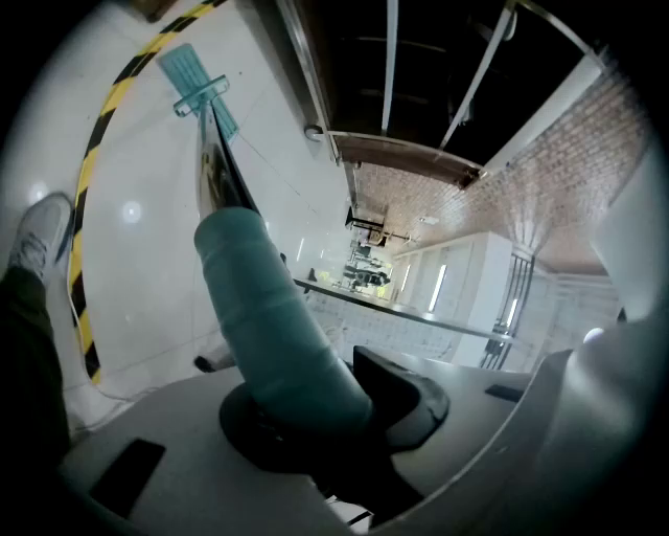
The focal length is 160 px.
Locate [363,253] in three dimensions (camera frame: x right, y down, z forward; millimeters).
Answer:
(672, -318, 3659)

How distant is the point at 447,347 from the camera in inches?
56.47

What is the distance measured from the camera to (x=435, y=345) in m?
1.453

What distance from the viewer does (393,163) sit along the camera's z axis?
2.773 feet

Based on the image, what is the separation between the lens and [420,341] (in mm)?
1480

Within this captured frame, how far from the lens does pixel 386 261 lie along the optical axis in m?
3.620

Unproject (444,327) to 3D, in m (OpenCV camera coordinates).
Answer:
(0.573, 0.311, 0.696)

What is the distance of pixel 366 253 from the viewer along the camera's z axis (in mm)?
3653

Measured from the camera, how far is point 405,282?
3.494 m

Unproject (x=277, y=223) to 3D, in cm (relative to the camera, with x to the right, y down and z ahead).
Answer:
(-32.1, -24.7, 84.2)

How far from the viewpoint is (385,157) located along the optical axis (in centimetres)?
82.4

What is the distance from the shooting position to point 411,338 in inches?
58.95

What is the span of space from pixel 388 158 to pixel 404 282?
3.137 meters

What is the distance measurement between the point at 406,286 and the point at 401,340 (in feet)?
7.258

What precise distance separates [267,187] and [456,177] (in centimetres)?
104.8
